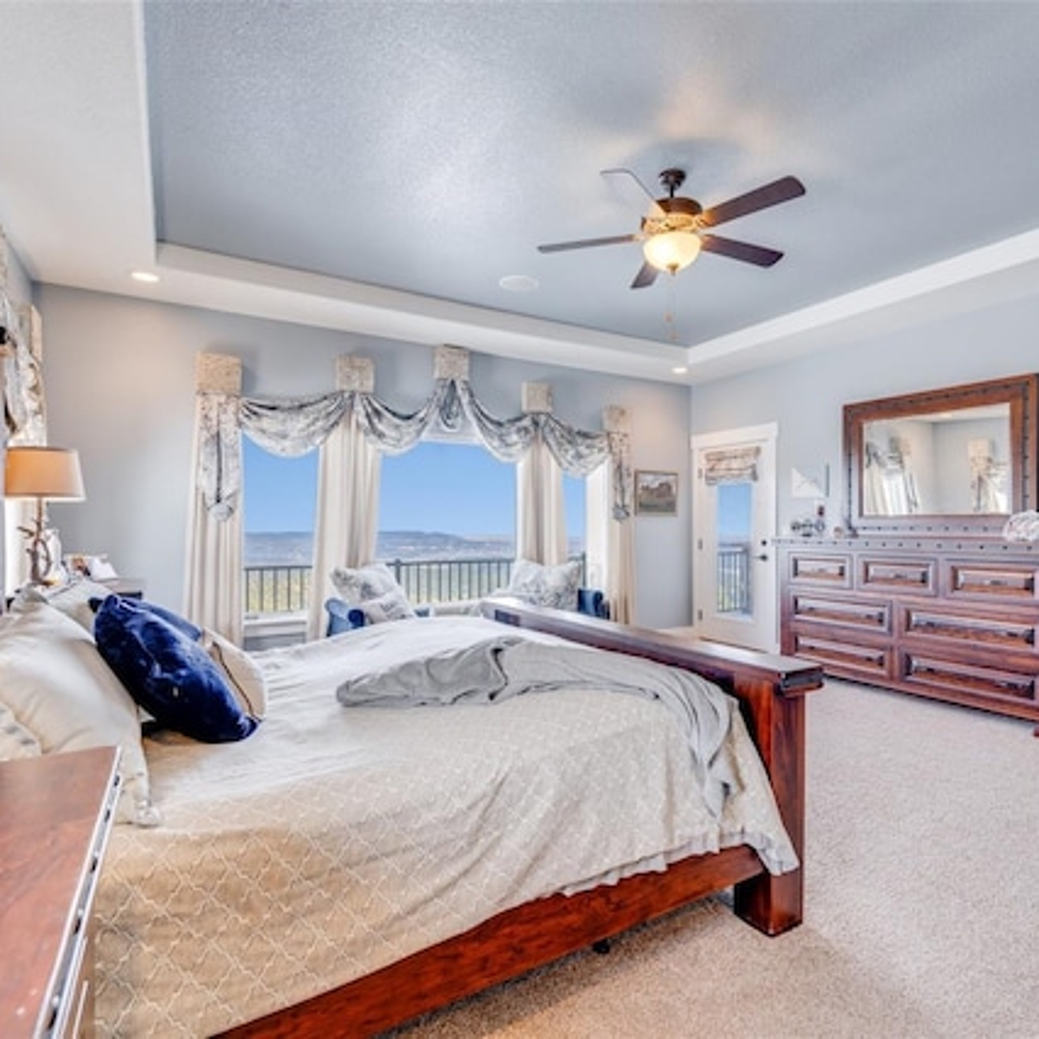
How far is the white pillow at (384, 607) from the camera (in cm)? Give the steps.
Opposite edges: (364, 614), (410, 603)
Actual size ≈ 31.4 cm
Size in pixels = √((410 − 364)² + (614 − 603)²) = 47 px
Focal length ≈ 680 px
Depth = focal length × actual size / size in pixels = 680 × 31.4 / 47 = 454.3 cm
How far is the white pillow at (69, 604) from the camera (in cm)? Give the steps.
Opposite edges: (15, 595), (94, 618)
Actual size ≈ 26.5 cm
Size in pixels = √((94 − 15)² + (618 − 595)²) = 82 px
Depth = focal length × actual size / size in pixels = 680 × 26.5 / 82 = 219.8 cm
